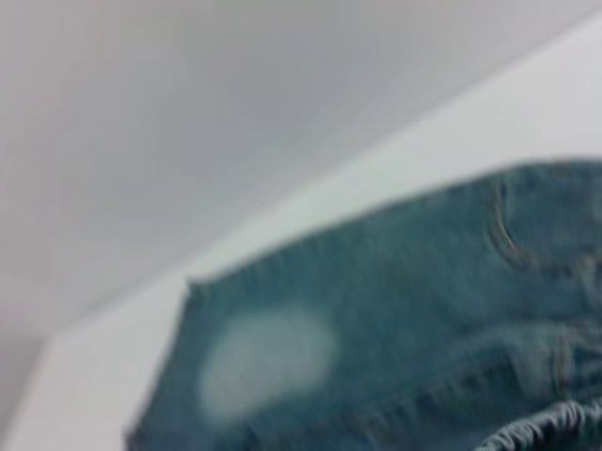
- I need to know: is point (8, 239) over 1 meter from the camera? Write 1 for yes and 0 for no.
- 0
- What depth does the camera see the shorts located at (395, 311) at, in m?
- I'd estimate 0.389 meters.
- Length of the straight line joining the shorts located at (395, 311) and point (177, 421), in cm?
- That's roughly 25.3 centimeters.
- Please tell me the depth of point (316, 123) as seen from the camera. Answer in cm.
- Close to 49.7 centimeters.
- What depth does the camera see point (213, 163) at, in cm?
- Looks like 55.9 centimeters.
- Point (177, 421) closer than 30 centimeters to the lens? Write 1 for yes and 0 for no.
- 0
